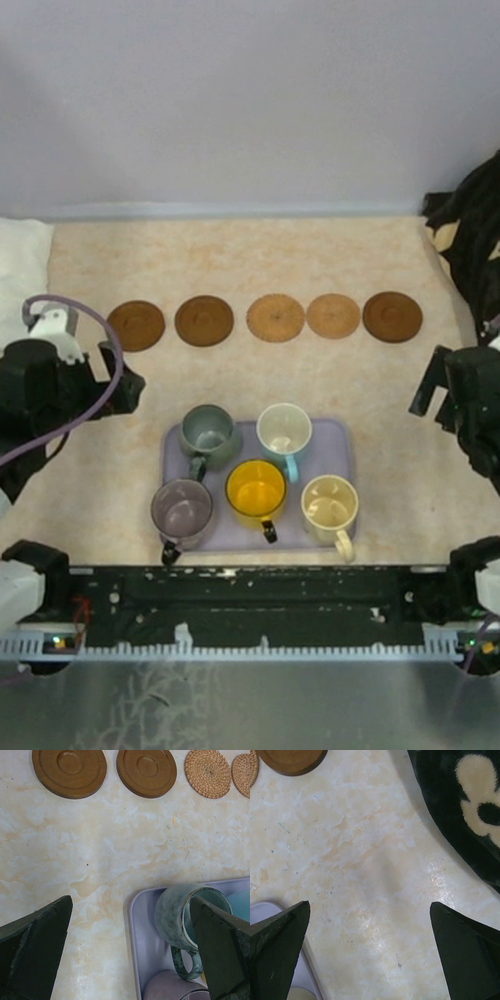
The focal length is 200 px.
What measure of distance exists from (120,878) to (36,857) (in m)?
0.126

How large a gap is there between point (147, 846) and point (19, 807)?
19.9cm

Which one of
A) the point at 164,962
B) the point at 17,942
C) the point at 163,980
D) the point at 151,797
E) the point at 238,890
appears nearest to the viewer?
the point at 17,942

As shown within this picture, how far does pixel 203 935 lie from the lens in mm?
120

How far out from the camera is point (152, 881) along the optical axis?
1.098 feet

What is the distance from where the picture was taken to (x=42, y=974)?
0.338 feet

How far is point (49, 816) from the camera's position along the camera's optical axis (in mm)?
301

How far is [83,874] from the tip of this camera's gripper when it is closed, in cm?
17.1

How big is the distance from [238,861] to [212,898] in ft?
0.522

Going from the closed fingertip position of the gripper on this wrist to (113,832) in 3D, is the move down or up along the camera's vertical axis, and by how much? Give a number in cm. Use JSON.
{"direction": "up", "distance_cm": 8.6}

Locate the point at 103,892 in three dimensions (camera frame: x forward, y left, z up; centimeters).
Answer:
(31.0, 3.3, -2.6)

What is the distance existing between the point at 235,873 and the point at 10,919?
388 millimetres

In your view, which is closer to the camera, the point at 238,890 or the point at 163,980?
the point at 163,980

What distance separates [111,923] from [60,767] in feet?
0.816

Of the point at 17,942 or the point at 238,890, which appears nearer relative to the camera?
the point at 17,942

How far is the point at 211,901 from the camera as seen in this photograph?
289mm

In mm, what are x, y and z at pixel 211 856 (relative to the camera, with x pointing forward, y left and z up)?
(373, -161, 34)

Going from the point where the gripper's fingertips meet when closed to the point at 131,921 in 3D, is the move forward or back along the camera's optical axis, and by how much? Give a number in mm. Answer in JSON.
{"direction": "forward", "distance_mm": 157}

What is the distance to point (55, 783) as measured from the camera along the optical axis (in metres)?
0.299

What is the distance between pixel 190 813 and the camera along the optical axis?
1.216 ft

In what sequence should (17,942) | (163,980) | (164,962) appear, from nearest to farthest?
(17,942) < (163,980) < (164,962)

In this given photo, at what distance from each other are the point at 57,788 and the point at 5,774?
0.072m

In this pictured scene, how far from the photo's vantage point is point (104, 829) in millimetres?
322

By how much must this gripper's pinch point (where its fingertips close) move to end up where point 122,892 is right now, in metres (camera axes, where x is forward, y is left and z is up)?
(0.169, 0.008, -0.008)

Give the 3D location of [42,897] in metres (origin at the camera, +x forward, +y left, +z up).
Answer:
(0.286, 0.115, -0.032)

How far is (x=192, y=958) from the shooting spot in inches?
10.11

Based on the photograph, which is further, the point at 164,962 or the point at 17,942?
the point at 164,962
